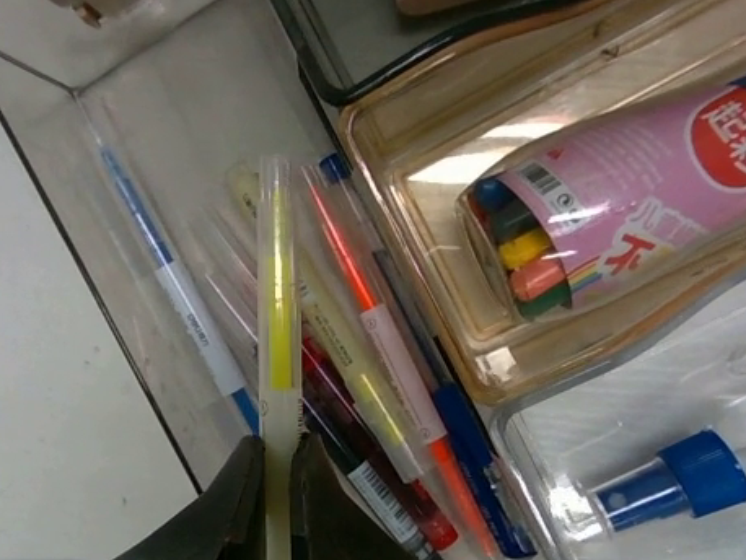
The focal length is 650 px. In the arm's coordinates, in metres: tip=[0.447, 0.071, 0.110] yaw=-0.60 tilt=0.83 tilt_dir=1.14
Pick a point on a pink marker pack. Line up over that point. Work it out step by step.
Pink marker pack: pixel (647, 166)
Where the gripper would land: (285, 449)
Error right in the image ≈ 0.086 m
Error up in the image ≈ 0.067 m
Image right, in the arm's axes = (cos(yaw), sin(yaw)) = (cos(-0.60), sin(-0.60)) = (0.825, -0.565)
Image up, in the arm's axes = (-sin(yaw), cos(yaw)) = (0.565, 0.825)
Move = error right · image right + error up · image up = 0.086 · (0.825, -0.565) + 0.067 · (0.565, 0.825) = (0.109, 0.007) m
Target = tip + move = (0.447, 0.071) + (0.109, 0.007) = (0.556, 0.078) m
Length of the move = √(0.109² + 0.007²) = 0.109 m
Lined up before moving (within 0.02 m)? 0.109 ≥ 0.02, so no
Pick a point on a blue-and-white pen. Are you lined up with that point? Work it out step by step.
Blue-and-white pen: pixel (166, 280)
Where the gripper would land: (285, 449)
Error right in the image ≈ -0.057 m
Error up in the image ≈ 0.046 m
Image right, in the arm's axes = (cos(yaw), sin(yaw)) = (cos(-0.60), sin(-0.60)) = (0.825, -0.565)
Image up, in the arm's axes = (-sin(yaw), cos(yaw)) = (0.565, 0.825)
Move = error right · image right + error up · image up = -0.057 · (0.825, -0.565) + 0.046 · (0.565, 0.825) = (-0.021, 0.070) m
Target = tip + move = (0.447, 0.071) + (-0.021, 0.070) = (0.426, 0.141) m
Length of the move = √((-0.021)² + 0.070²) = 0.073 m
Lined up (within 0.02 m)? 0.073 ≥ 0.02, so no
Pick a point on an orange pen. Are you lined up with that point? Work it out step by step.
Orange pen: pixel (352, 272)
Where the gripper would land: (285, 449)
Error right in the image ≈ 0.009 m
Error up in the image ≈ 0.046 m
Image right, in the arm's axes = (cos(yaw), sin(yaw)) = (cos(-0.60), sin(-0.60)) = (0.825, -0.565)
Image up, in the arm's axes = (-sin(yaw), cos(yaw)) = (0.565, 0.825)
Move = error right · image right + error up · image up = 0.009 · (0.825, -0.565) + 0.046 · (0.565, 0.825) = (0.033, 0.033) m
Target = tip + move = (0.447, 0.071) + (0.033, 0.033) = (0.480, 0.104) m
Length of the move = √(0.033² + 0.033²) = 0.047 m
Lined up (within 0.02 m)? 0.047 ≥ 0.02, so no
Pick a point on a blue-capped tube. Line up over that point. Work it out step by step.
Blue-capped tube: pixel (671, 474)
Where the gripper would land: (285, 449)
Error right in the image ≈ 0.102 m
Error up in the image ≈ -0.015 m
Image right, in the arm's axes = (cos(yaw), sin(yaw)) = (cos(-0.60), sin(-0.60)) = (0.825, -0.565)
Image up, in the arm's axes = (-sin(yaw), cos(yaw)) = (0.565, 0.825)
Move = error right · image right + error up · image up = 0.102 · (0.825, -0.565) + (-0.015) · (0.565, 0.825) = (0.076, -0.070) m
Target = tip + move = (0.447, 0.071) + (0.076, -0.070) = (0.523, 0.001) m
Length of the move = √(0.076² + (-0.070)²) = 0.103 m
Lined up before moving (within 0.02 m)? 0.103 ≥ 0.02, so no
